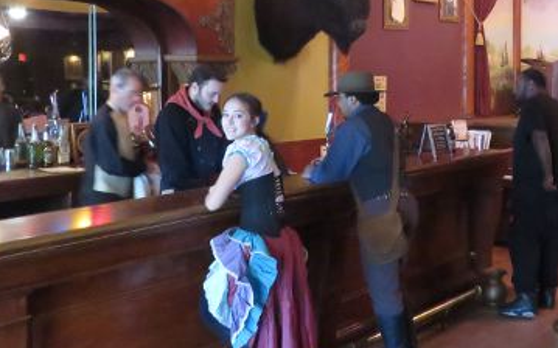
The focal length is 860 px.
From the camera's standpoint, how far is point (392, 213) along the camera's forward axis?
4223 millimetres

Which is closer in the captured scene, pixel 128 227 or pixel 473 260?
pixel 128 227

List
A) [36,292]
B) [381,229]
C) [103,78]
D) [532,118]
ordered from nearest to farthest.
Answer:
[36,292] → [381,229] → [532,118] → [103,78]

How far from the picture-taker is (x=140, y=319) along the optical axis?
3750mm

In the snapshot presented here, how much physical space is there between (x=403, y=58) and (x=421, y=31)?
1.37ft

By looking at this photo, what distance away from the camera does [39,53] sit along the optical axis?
616 cm

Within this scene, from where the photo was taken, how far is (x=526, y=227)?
5536mm

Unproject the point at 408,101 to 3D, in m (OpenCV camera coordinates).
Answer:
(1.32, -0.74, 8.77)

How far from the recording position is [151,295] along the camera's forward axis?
3.78 metres

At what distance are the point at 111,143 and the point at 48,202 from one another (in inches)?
56.4

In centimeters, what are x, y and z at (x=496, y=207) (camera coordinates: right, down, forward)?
(154, 24, 598)

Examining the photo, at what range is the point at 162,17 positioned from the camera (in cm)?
612

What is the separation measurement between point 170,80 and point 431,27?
3.65m

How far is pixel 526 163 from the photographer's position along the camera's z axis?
5.44 meters

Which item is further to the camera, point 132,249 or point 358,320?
point 358,320

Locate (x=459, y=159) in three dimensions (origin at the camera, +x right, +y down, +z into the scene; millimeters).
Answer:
(1153, -94, 5443)

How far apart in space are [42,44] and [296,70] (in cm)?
201

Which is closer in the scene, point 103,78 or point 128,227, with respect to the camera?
point 128,227

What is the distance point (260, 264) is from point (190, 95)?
130 centimetres

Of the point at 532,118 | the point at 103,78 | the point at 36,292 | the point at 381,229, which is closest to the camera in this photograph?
the point at 36,292

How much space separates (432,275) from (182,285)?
2.15m

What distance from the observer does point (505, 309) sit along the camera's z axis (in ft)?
18.2

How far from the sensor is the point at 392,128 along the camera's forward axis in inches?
166
